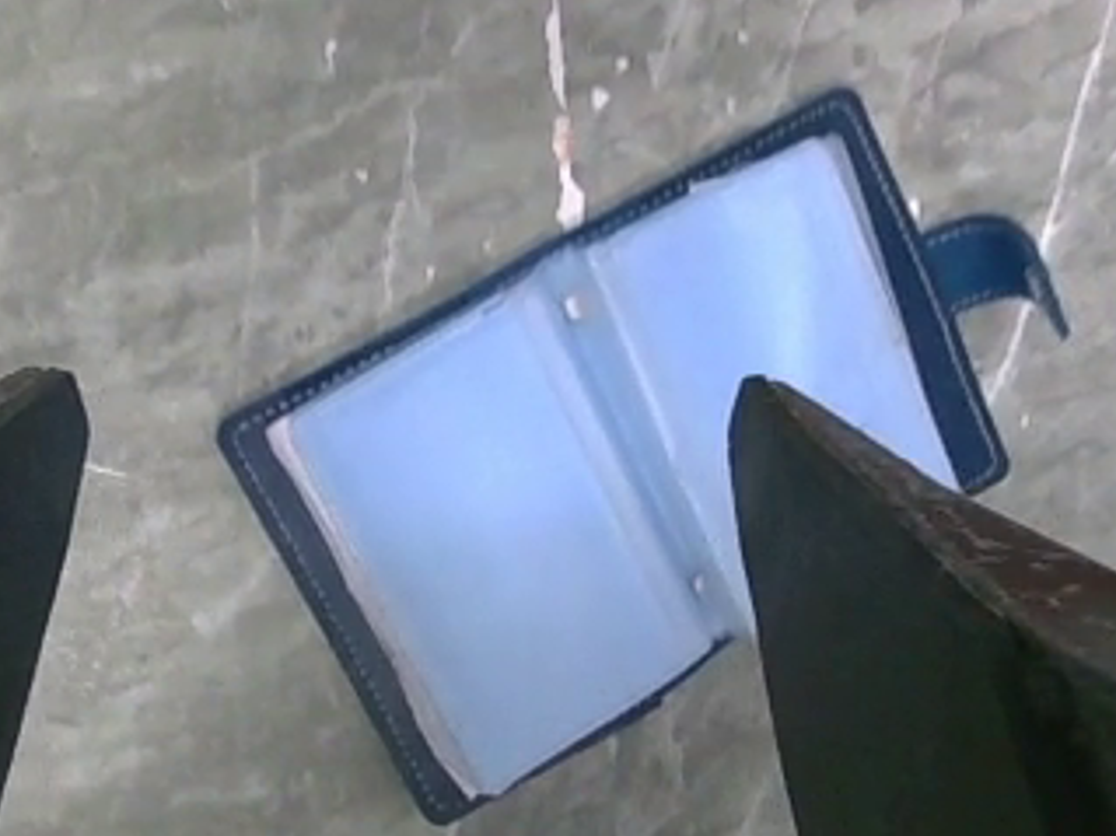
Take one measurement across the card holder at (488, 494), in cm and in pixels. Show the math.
Real size ≈ 18.7 cm
Edges: (324, 627), (1027, 236)
Size in the image = √((1027 − 324)² + (627 − 236)²) = 804 px
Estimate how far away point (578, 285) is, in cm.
29.5
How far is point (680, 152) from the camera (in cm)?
30.2
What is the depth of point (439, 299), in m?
0.292
